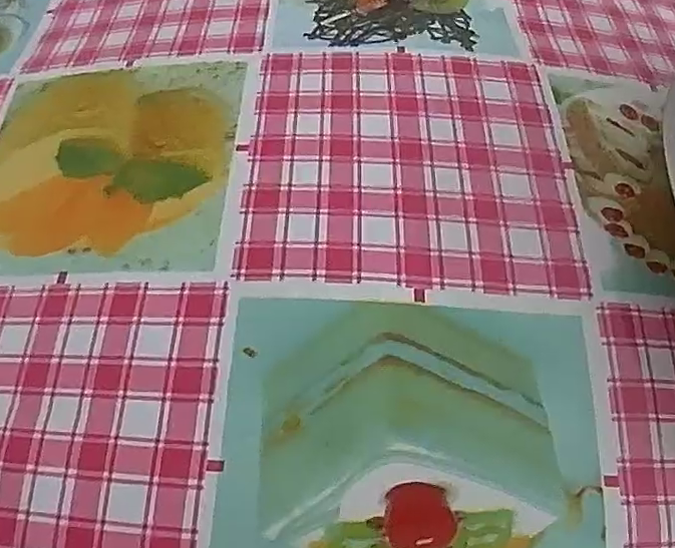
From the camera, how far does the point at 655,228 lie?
0.22 m

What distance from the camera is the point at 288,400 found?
0.18 metres

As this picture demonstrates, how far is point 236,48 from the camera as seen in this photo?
0.27 metres

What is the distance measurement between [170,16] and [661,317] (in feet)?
0.85

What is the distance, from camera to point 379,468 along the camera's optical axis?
6.52 inches

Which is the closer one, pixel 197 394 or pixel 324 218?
pixel 197 394

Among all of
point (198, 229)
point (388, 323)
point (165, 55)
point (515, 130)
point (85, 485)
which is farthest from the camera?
point (165, 55)

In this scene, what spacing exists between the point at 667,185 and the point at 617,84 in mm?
61

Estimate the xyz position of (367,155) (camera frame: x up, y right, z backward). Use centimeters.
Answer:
(4.5, 1.2, -23.1)

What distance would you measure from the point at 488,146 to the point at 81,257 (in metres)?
0.16

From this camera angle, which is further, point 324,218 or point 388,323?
point 324,218

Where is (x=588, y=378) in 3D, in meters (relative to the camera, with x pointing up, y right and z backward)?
(-0.030, 0.080, -0.182)

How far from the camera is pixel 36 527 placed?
15.3 cm

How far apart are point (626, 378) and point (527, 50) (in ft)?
0.54

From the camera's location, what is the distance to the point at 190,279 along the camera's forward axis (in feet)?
0.66

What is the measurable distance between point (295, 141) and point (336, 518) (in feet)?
0.46

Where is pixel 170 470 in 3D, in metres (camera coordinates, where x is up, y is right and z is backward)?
(-0.056, -0.048, -0.165)

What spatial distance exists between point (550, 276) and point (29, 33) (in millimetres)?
286

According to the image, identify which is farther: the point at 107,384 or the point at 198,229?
the point at 198,229

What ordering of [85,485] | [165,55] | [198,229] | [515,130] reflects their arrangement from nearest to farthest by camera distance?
[85,485]
[198,229]
[515,130]
[165,55]

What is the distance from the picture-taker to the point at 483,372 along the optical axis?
18.2 cm

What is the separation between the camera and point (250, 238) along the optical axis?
0.687 ft

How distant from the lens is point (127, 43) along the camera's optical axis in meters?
0.28
